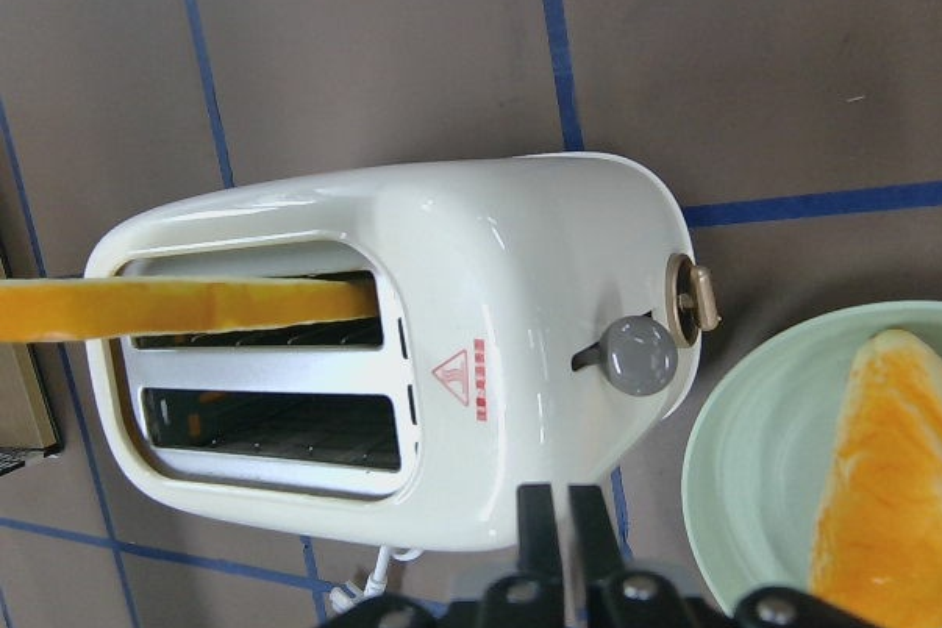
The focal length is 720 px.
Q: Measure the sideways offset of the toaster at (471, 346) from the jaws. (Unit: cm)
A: 2.2 cm left.
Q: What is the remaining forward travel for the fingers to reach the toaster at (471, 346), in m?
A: ~0.054 m.
